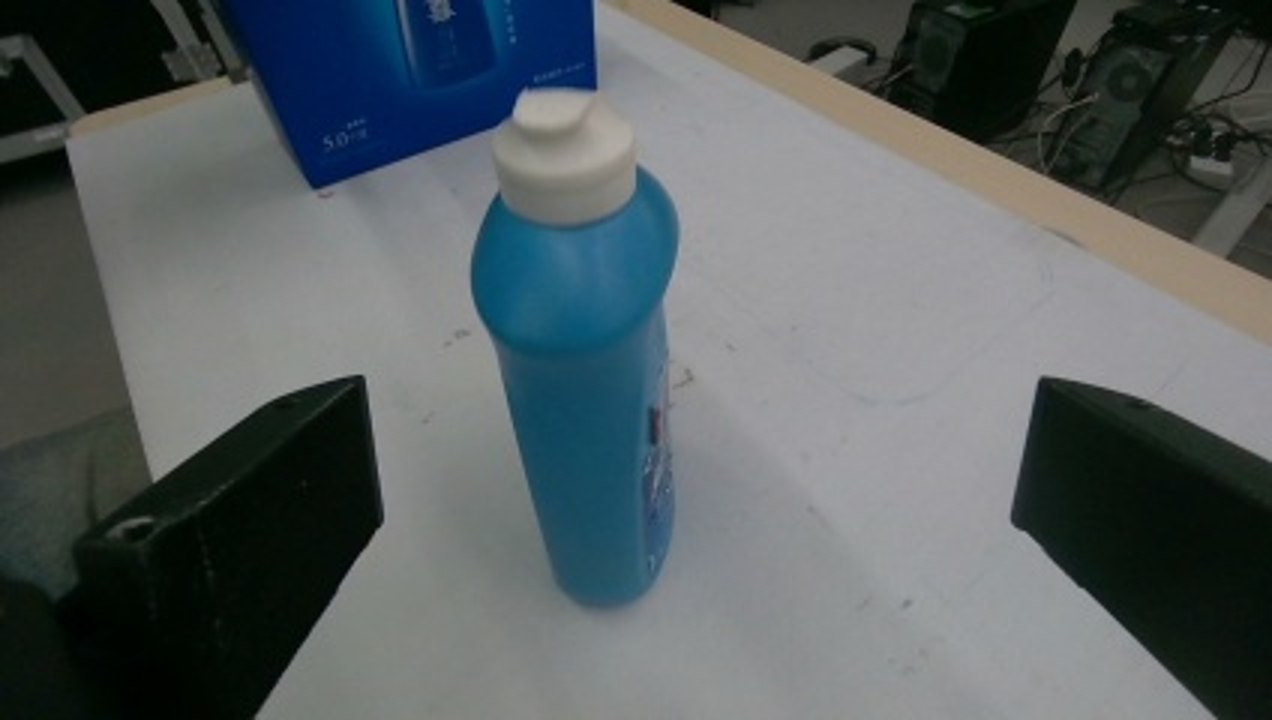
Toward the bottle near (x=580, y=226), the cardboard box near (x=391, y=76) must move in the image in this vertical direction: down.
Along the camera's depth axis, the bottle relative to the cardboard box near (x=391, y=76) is closer.
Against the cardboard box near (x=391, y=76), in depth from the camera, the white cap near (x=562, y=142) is closer.
